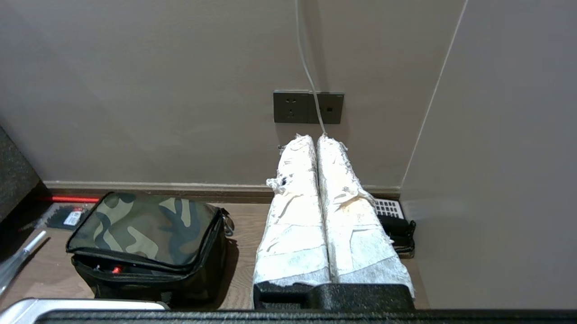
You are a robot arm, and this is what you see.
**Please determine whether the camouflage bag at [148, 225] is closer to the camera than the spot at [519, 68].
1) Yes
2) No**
2

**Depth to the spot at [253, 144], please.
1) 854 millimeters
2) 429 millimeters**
1

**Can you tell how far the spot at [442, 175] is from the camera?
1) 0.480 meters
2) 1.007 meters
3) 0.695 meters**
3

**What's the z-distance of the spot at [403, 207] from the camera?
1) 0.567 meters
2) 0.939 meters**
2

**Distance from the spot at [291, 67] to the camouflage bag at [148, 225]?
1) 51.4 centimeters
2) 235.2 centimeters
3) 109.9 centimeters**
1

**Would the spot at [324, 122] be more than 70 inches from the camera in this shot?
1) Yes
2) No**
2

